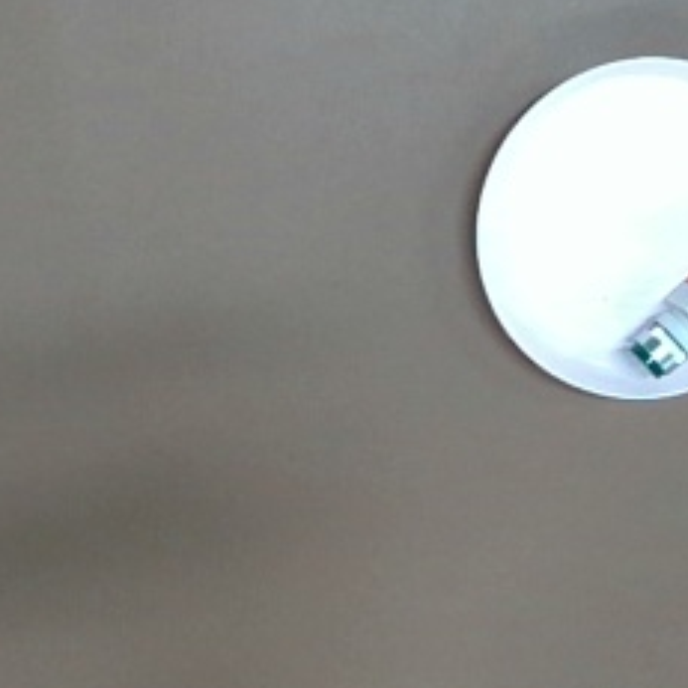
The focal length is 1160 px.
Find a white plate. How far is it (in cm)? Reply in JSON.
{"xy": [650, 168], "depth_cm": 62.6}
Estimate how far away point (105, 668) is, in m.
0.675
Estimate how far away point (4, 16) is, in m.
0.617
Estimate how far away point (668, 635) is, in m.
0.674
